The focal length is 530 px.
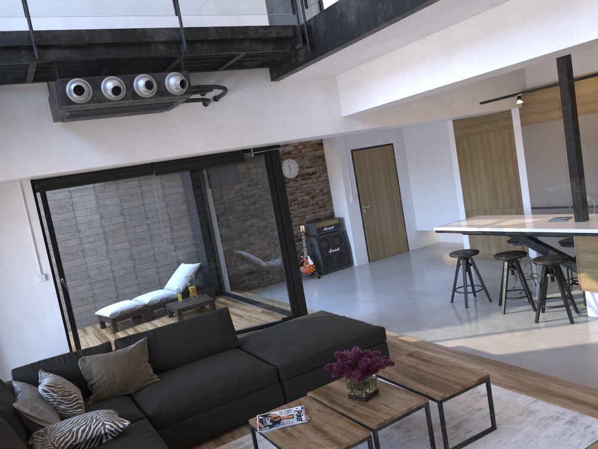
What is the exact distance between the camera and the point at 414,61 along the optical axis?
483 centimetres

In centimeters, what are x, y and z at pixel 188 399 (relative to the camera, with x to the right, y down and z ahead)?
(-74, 118, 358)

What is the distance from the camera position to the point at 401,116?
6345 mm

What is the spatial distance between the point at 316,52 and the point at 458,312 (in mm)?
3372

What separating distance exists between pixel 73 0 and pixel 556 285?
5.96m

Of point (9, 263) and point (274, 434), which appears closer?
point (274, 434)

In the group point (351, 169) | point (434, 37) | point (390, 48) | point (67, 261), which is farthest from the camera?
point (351, 169)

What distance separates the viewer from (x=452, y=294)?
257 inches

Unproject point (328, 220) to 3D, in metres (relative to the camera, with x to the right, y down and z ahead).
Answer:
(0.54, -0.07, 9.74)

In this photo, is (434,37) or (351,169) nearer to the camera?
(434,37)

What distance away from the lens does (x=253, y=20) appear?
5.83 m

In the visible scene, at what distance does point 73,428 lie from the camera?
3.03 metres

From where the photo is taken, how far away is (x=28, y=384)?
11.7 feet

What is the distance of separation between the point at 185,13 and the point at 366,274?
5769 millimetres

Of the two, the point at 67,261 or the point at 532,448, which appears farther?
the point at 67,261

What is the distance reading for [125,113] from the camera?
4.62 metres

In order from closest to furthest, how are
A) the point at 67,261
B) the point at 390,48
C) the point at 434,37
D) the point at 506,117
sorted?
the point at 434,37 < the point at 390,48 < the point at 67,261 < the point at 506,117

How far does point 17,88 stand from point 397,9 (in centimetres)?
307

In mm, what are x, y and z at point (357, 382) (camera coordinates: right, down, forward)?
(335, 911, 3061)

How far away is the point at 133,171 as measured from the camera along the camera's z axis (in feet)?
17.3

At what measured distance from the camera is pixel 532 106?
7261mm

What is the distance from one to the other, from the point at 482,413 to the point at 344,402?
0.96m

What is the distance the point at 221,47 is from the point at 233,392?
279 centimetres
